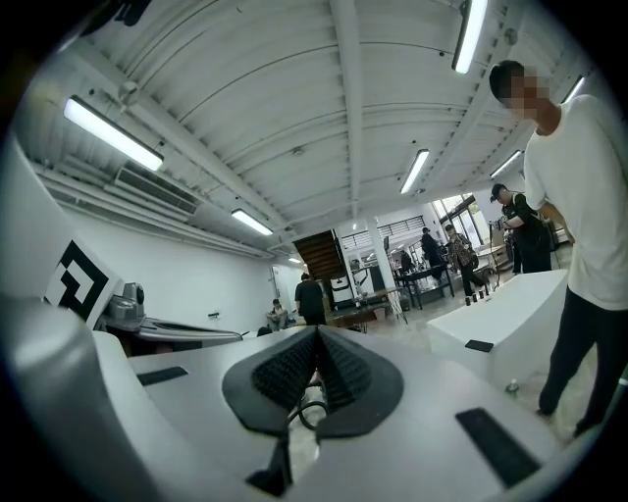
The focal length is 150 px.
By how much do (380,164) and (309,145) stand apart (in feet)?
4.560

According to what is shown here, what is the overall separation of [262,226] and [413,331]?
3.405 m

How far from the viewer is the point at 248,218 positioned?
2.374 meters

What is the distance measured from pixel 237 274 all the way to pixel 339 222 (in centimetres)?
312.3

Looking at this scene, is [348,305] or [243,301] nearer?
[243,301]

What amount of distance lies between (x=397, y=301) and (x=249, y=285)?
13.067ft

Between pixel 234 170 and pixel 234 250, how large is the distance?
2333 millimetres

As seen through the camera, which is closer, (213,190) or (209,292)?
(213,190)

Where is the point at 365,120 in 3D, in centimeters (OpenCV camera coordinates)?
(59.7, -163.9, 145.2)

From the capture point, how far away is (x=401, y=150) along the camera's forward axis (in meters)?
2.057

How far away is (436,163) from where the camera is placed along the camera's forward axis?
7.864 ft

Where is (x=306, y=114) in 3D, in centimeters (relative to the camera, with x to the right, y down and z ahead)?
(-12.1, -149.7, 128.1)

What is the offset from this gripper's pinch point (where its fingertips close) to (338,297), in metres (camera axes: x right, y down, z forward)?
(0.658, 1.448, 4.511)

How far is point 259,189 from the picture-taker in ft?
7.510

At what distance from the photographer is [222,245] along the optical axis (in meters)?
3.018

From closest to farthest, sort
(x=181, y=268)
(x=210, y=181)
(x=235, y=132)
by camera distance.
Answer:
(x=235, y=132), (x=210, y=181), (x=181, y=268)

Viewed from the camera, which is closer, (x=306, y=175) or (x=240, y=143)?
(x=240, y=143)

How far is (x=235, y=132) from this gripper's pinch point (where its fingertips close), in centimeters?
199.5

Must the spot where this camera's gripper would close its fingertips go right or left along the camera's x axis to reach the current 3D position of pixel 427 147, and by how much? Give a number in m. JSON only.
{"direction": "right", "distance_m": 1.994}

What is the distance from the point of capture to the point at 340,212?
156.73 inches

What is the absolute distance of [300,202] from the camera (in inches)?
117.94

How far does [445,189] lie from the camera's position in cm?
356.8

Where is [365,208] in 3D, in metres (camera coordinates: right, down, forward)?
(1.375, -1.227, 4.076)

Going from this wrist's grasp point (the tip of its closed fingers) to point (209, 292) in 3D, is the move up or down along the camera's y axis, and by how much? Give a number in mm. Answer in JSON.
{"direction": "down", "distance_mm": 804}

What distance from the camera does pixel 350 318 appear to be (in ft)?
11.841

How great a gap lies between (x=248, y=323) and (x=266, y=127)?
13.086 ft

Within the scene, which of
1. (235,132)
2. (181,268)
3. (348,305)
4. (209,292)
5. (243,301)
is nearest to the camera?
(235,132)
